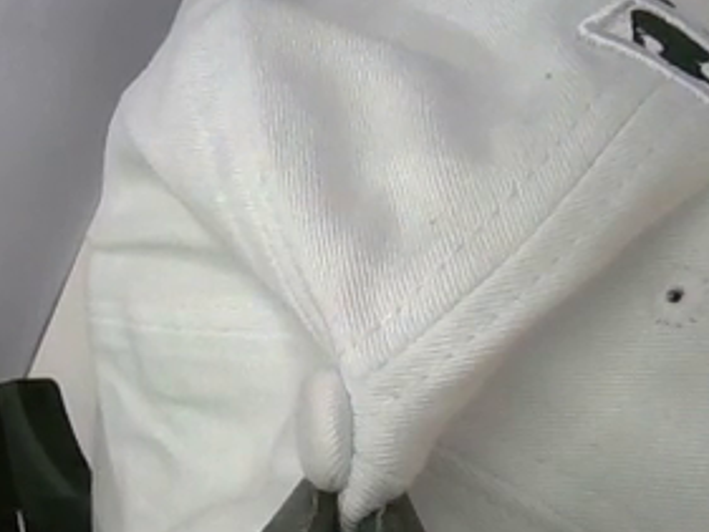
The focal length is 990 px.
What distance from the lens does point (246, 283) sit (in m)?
0.18

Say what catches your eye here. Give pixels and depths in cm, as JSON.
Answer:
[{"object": "top button", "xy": [324, 429], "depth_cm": 13.5}]

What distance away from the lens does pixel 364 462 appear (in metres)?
0.13

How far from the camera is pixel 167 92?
18.4 centimetres

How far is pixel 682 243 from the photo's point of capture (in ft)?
0.54

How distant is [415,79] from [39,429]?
257mm

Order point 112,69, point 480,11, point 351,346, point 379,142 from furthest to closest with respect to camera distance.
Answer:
1. point 112,69
2. point 480,11
3. point 379,142
4. point 351,346

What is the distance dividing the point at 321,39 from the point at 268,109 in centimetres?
1.9

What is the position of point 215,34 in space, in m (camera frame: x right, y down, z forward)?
(-0.025, -0.041, 0.184)

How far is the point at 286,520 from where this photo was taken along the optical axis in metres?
0.12

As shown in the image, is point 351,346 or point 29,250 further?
point 29,250

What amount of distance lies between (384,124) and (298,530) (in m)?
0.07

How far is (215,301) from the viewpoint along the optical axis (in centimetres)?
18.5

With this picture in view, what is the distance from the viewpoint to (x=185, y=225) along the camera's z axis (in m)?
0.19

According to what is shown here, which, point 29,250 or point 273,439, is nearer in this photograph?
point 273,439

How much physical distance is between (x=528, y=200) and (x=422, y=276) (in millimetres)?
20

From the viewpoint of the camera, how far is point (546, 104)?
162 millimetres

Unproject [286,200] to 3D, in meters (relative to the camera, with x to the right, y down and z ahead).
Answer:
(-0.011, -0.010, 0.157)
